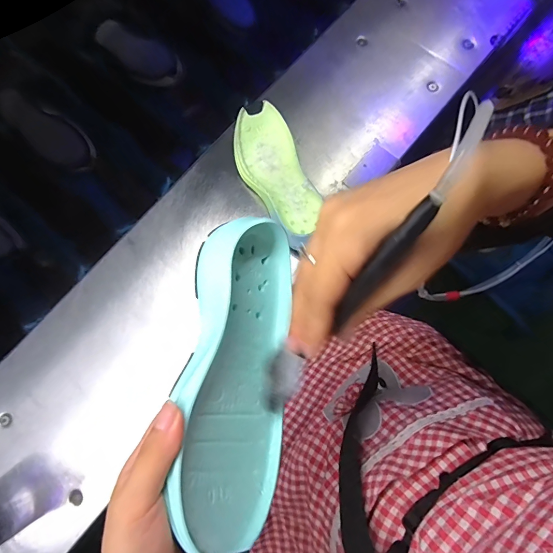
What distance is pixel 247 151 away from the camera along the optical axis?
1.690 feet

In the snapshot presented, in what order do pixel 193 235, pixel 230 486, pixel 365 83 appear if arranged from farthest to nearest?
pixel 365 83
pixel 193 235
pixel 230 486

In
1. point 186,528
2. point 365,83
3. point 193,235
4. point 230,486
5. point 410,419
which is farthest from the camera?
point 365,83

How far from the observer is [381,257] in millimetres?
164

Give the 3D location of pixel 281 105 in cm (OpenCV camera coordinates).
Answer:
(0.9, -27.2, 56.4)

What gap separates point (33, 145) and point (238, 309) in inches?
21.04

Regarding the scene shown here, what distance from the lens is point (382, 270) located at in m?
0.167

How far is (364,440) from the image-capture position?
14.00 inches

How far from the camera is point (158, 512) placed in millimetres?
181

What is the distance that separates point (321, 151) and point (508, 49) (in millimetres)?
558

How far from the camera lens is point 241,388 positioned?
0.811 ft

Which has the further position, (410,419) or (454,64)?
(454,64)

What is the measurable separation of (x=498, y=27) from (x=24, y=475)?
999 mm

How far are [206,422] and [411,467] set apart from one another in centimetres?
19.4

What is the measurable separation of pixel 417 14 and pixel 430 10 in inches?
0.89

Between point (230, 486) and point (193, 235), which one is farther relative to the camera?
point (193, 235)

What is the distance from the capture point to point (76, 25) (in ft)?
2.046

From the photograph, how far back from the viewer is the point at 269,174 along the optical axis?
51.4cm

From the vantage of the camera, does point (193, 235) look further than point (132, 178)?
No

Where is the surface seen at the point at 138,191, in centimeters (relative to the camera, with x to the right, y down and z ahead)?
(-24.3, -15.0, 62.6)

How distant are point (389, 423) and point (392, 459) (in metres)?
0.041

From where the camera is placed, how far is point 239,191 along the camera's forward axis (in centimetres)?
53.9

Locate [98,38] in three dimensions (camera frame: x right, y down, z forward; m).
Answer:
(-0.307, -0.412, 0.614)
